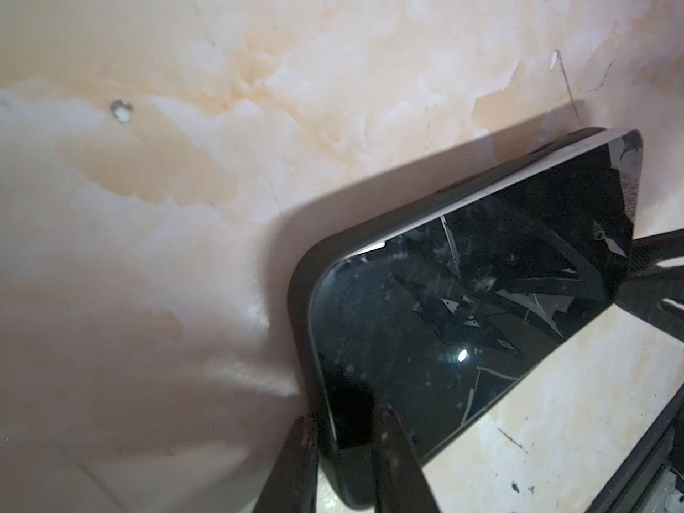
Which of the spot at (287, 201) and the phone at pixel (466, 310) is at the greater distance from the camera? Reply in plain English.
The more distant is the phone at pixel (466, 310).
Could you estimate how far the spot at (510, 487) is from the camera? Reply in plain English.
Approximately 0.17 metres.
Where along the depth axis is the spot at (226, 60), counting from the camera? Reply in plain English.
The camera is 0.07 metres from the spot at (226, 60).
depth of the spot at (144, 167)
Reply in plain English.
Roughly 0.07 metres.
